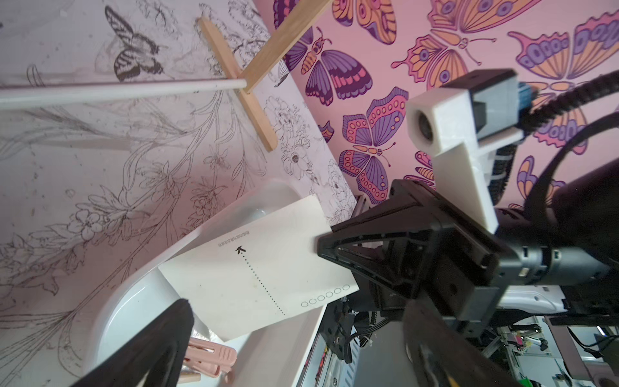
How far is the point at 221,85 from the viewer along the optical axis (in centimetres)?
31.5

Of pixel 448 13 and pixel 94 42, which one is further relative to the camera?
pixel 448 13

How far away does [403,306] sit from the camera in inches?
12.48

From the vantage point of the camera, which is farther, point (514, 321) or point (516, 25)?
point (516, 25)

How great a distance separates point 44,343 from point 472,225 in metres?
0.290

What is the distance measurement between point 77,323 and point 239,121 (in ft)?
0.930

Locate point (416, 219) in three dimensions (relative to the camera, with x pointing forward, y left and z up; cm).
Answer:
(14.9, -8.0, -1.9)

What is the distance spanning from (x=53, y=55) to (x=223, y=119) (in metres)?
0.172

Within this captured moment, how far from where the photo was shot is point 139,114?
238 millimetres

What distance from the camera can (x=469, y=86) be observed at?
0.115 m

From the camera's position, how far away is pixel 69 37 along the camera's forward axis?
0.691ft

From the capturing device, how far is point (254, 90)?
41.2cm

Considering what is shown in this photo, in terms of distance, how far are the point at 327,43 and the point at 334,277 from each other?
54.6 centimetres

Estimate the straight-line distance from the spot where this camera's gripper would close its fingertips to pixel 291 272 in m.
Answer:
0.083

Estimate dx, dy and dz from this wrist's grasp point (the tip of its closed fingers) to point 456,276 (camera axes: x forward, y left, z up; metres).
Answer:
(0.042, -0.099, -0.001)

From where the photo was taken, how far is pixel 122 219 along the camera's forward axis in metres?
0.198

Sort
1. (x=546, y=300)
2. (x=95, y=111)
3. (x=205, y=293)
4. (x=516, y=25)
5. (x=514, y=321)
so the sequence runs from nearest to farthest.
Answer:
(x=205, y=293) → (x=95, y=111) → (x=546, y=300) → (x=514, y=321) → (x=516, y=25)

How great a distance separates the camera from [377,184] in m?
0.620

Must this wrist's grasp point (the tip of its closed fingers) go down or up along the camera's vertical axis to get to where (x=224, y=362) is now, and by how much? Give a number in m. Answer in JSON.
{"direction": "down", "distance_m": 0.083}

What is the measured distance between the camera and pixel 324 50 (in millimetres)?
549

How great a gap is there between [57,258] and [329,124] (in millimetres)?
571

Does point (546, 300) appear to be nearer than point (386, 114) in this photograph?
Yes

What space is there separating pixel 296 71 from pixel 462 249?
1.921ft

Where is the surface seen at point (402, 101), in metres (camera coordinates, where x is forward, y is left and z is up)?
(0.514, -0.243, 0.196)

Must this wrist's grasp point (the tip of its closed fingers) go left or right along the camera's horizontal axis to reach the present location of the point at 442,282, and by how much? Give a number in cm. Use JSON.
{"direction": "right", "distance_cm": 9.8}

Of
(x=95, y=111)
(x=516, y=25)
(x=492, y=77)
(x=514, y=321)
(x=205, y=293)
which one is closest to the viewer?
(x=492, y=77)

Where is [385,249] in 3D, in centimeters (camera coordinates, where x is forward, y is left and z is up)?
(17.8, -7.0, -4.6)
